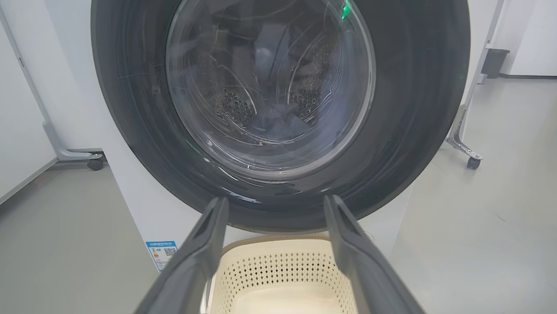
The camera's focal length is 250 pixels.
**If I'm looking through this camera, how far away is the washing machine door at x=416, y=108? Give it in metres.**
0.319 metres

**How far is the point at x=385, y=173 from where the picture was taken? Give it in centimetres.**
35.6 centimetres

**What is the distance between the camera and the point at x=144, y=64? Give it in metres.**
0.330 metres

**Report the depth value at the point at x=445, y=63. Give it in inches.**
10.9 inches

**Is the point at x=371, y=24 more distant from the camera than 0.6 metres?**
No

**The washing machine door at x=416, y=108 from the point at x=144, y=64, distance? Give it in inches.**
14.1 inches

